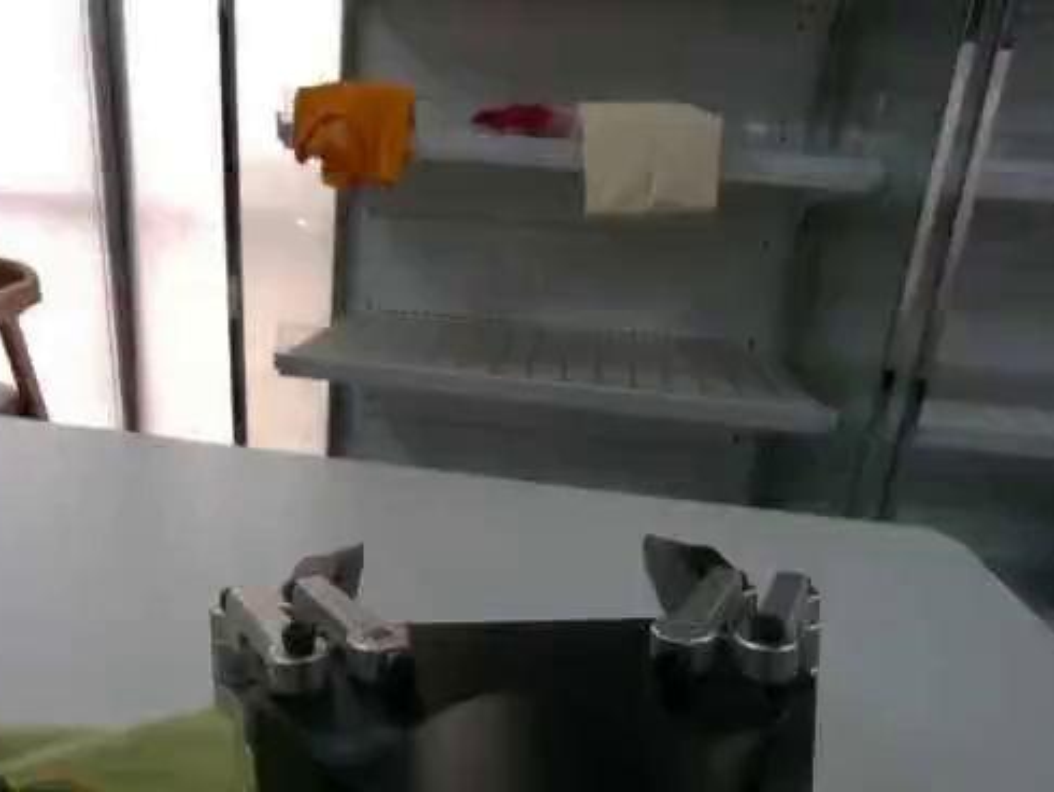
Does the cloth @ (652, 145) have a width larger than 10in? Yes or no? no
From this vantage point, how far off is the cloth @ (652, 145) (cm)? 102.2cm
